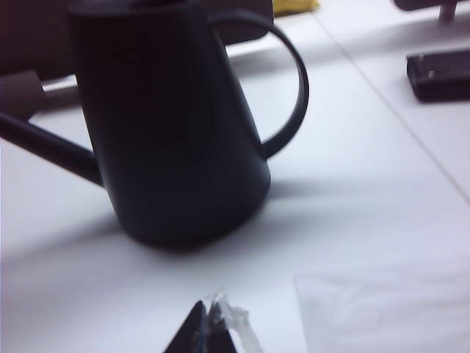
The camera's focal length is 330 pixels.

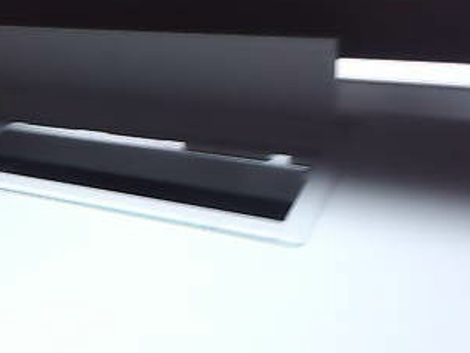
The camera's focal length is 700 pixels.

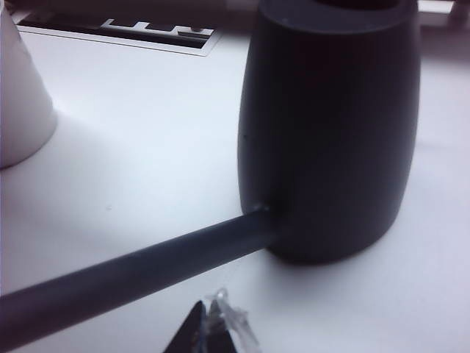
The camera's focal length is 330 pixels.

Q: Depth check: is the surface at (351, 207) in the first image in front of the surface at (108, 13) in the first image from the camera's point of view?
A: No.
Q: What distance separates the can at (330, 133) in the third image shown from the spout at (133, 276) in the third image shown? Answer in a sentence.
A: The 3D distance between the can at (330, 133) in the third image shown and the spout at (133, 276) in the third image shown comes to 12.4 centimetres.
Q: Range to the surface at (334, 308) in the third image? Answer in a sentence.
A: Looking through the camera, the surface at (334, 308) in the third image is about 24.1 centimetres away.
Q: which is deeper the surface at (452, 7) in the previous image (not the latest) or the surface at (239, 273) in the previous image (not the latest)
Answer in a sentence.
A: Of the surface at (452, 7) in the previous image (not the latest) and the surface at (239, 273) in the previous image (not the latest), the camera is farther from the surface at (452, 7) in the previous image (not the latest).
